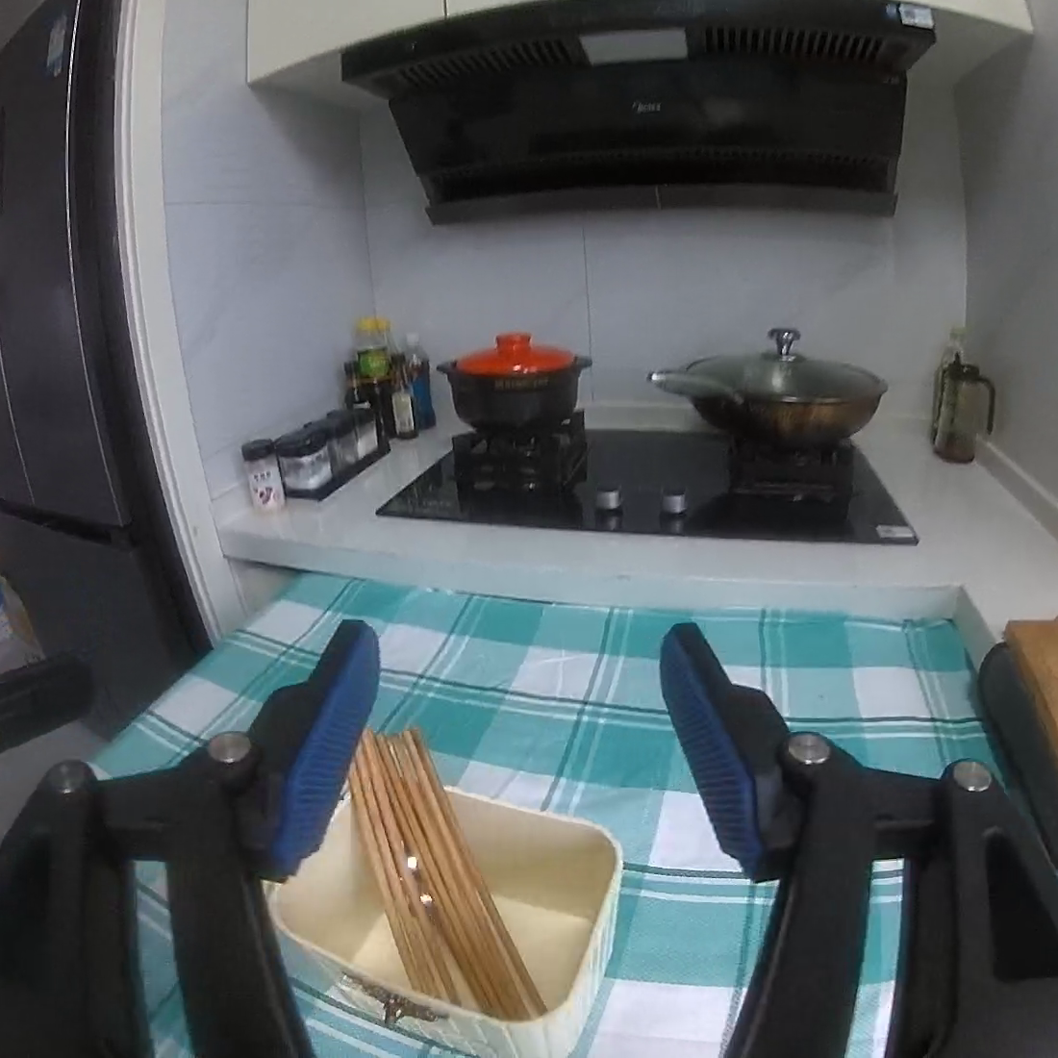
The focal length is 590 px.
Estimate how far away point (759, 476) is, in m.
0.811
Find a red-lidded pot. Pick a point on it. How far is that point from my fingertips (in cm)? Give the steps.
Where the fingertips would meet: pixel (521, 635), depth ≈ 12.9 cm
Red-lidded pot: pixel (518, 383), depth ≈ 87.3 cm
Ahead = object depth − fingertip depth = 87.3 − 12.9 = 74.4 cm
Right of the fingertips ≈ 0.2 cm
Down from the fingertips ≈ -16.9 cm
Distance = √(ahead² + right² + down²) = √(74.4² + 0.2² + (-16.9)²) = 76.3 cm
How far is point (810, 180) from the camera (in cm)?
83.9
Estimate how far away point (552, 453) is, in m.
0.923
